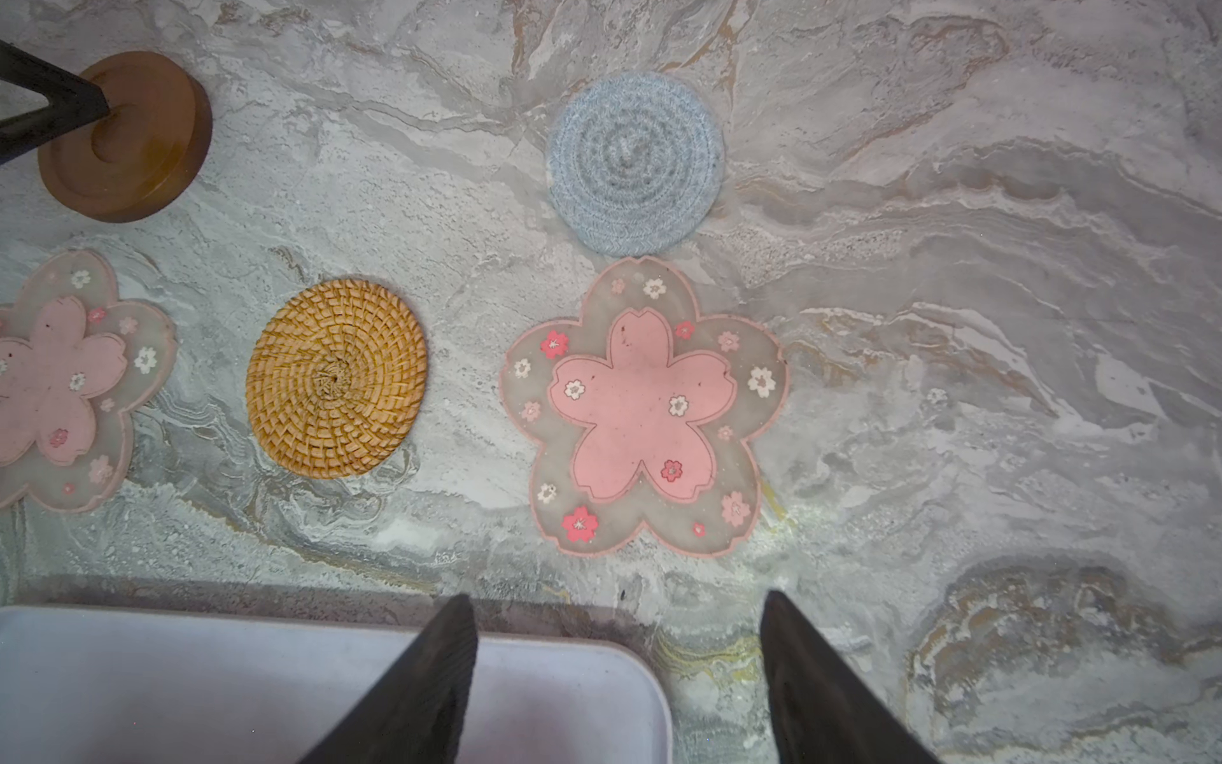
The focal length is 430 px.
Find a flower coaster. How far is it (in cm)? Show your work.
Pixel: (642, 391)
Edge pixels: (504, 404), (780, 407)
Size in the image = √((780 - 504)² + (407 - 404)²) = 276 px
True size ≈ 14.8 cm
Depth = focal length × true size / size in the image = 430 × 14.8 / 276 = 23.1 cm
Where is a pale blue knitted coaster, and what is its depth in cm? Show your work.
Pixel: (634, 141)
Edge pixels: (635, 72), (635, 254)
Size in the image = 254 - 72 = 182 px
True size ≈ 11.1 cm
Depth = focal length × true size / size in the image = 430 × 11.1 / 182 = 26.2 cm
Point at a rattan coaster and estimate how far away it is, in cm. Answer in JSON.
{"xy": [337, 370], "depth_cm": 24.5}
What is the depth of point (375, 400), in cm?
24.0
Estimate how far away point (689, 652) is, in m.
0.211
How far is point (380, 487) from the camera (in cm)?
23.7
